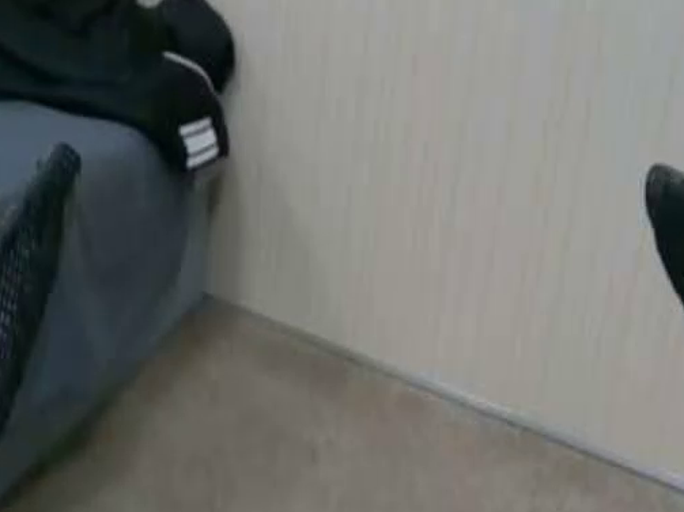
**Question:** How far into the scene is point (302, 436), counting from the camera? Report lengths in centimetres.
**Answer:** 91.3

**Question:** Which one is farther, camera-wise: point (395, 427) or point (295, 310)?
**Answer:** point (295, 310)

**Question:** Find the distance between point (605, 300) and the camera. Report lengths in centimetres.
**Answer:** 92.9

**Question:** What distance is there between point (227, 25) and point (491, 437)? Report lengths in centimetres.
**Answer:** 62.1

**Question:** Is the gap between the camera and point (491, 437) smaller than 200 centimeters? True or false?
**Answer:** true

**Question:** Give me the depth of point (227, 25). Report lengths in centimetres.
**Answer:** 105.0

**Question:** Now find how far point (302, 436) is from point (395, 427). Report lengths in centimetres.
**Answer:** 13.7

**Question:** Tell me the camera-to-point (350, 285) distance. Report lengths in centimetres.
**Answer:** 106.9

